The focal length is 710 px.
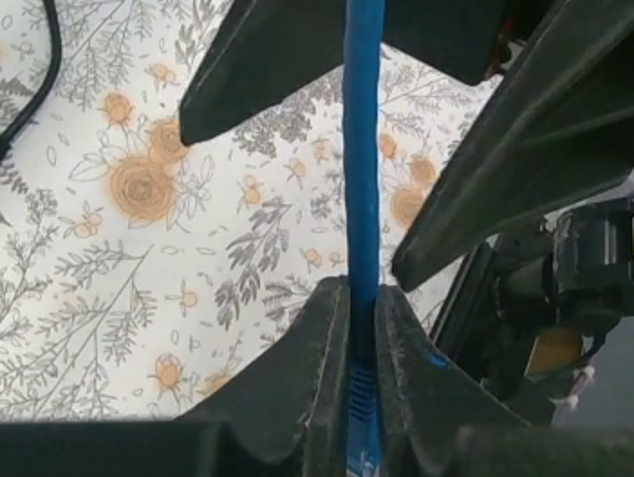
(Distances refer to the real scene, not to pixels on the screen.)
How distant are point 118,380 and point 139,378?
0.013m

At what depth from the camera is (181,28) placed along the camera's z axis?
0.512 metres

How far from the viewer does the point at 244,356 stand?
1.524 feet

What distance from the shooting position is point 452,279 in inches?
22.93

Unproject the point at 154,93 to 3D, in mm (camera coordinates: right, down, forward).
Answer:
(-110, -99, 486)

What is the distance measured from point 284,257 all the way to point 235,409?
42.0 centimetres

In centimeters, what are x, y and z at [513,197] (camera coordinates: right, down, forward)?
(4.5, -0.9, 15.8)

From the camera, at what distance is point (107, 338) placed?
424 mm

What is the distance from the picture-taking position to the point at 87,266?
1.410 ft

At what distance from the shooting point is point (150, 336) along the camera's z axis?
437mm

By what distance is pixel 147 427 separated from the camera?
0.038m

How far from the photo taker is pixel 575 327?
0.514m

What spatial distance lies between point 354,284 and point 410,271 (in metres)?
0.014

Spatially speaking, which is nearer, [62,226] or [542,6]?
[542,6]

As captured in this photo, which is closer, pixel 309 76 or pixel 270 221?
pixel 309 76

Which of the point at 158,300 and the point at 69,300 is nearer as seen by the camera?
the point at 69,300

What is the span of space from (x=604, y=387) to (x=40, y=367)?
48.4cm

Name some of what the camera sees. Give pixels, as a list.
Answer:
- blue cable (371,42)
